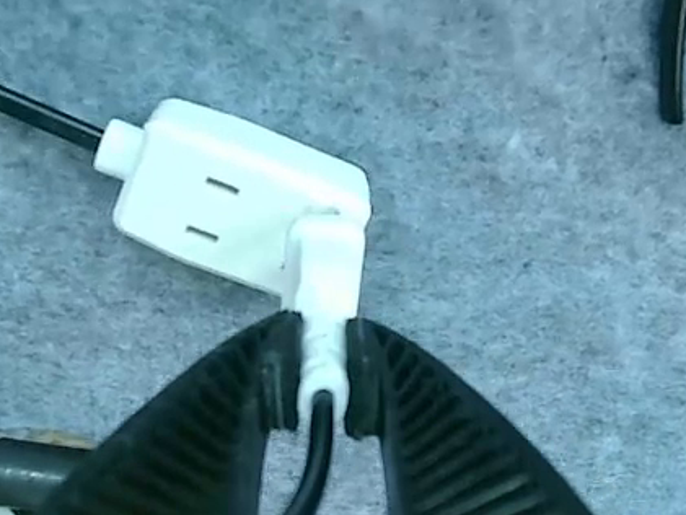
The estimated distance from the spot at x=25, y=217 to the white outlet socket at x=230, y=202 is 53 millimeters.
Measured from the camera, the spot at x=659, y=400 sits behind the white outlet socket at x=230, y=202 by 50 millimeters.
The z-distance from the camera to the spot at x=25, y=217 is 169 millimeters.
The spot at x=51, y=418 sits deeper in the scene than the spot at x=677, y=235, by 29 millimeters.
